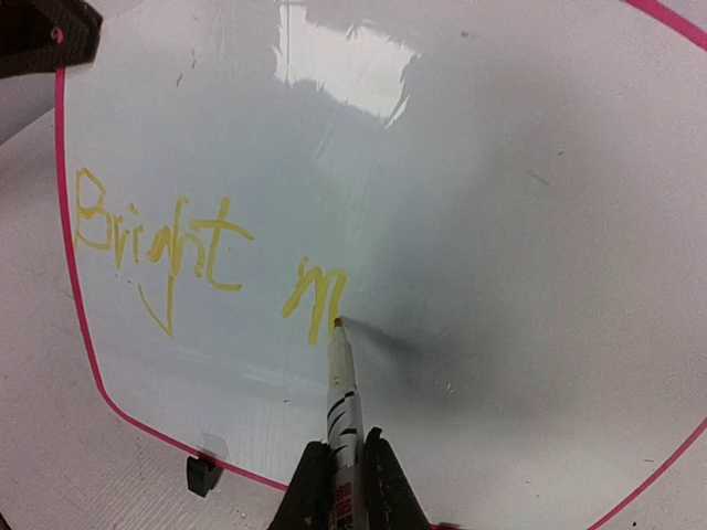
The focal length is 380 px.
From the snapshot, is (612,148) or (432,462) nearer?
(612,148)

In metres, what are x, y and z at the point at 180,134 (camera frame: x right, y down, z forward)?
(-0.059, -0.048, 0.123)

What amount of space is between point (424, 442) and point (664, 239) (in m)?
0.141

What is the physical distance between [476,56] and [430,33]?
1.5 centimetres

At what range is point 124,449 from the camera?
0.227 metres

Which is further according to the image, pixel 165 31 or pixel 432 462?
pixel 432 462

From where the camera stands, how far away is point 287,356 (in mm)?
162

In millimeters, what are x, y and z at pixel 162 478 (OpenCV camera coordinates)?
(-129, 150, 220)

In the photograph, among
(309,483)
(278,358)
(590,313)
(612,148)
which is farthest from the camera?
(278,358)

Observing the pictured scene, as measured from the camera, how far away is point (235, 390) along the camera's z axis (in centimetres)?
18.1

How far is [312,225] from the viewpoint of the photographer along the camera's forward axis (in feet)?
0.428

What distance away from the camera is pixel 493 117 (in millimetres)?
102

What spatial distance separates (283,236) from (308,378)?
0.068 meters

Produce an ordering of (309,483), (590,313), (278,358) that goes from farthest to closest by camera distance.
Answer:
(278,358)
(590,313)
(309,483)

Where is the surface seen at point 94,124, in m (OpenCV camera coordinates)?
(-0.103, -0.059, 0.126)

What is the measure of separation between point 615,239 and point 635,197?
1.7cm

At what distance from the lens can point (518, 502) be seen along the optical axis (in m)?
0.189

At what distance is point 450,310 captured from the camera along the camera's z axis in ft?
0.444

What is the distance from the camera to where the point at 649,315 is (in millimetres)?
119

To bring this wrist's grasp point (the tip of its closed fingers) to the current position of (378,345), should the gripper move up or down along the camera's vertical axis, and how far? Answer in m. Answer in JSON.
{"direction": "up", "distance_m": 0.020}

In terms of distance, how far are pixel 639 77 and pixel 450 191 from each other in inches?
2.94

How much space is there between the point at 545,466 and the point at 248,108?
221 mm

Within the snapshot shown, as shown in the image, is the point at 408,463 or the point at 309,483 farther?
the point at 408,463

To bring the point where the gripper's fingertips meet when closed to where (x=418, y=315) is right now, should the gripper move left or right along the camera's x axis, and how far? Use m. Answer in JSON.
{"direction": "right", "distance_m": 0.025}

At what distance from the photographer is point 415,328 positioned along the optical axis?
0.466 ft

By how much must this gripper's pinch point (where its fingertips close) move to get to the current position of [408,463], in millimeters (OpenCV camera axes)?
(31, 54, 89)

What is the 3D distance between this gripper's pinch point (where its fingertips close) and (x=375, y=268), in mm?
65
